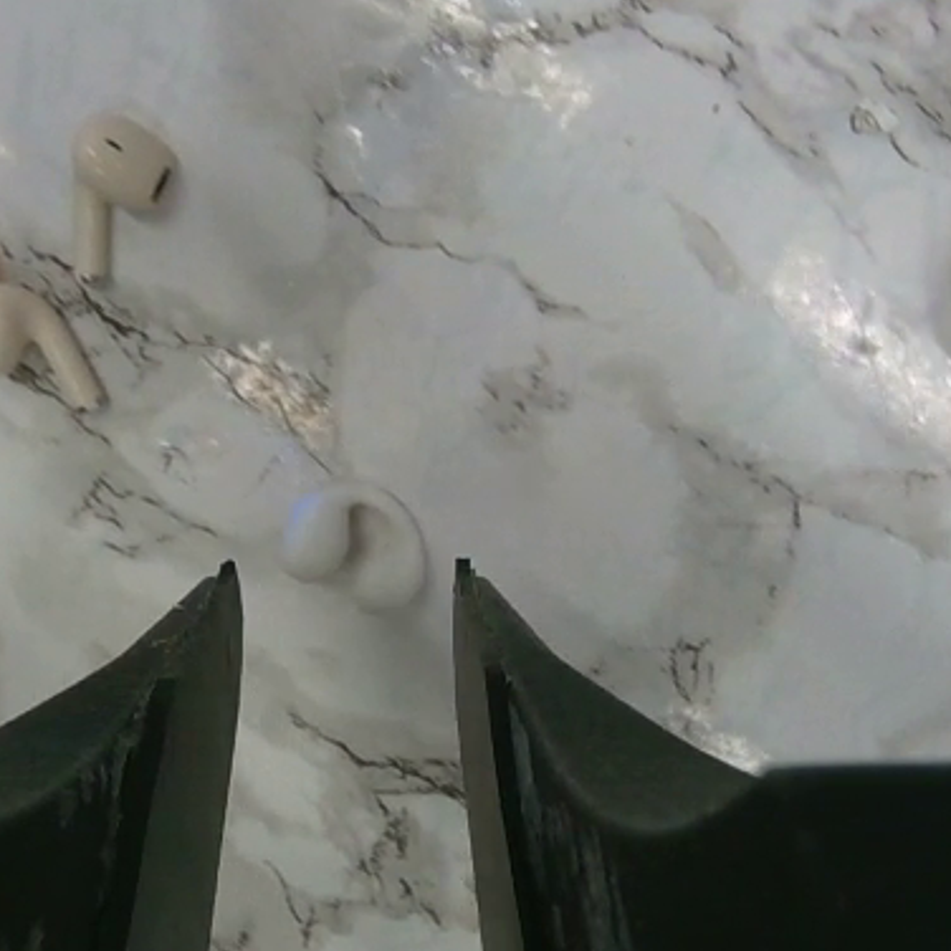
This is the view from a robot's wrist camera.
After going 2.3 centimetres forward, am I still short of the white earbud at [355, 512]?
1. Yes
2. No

1

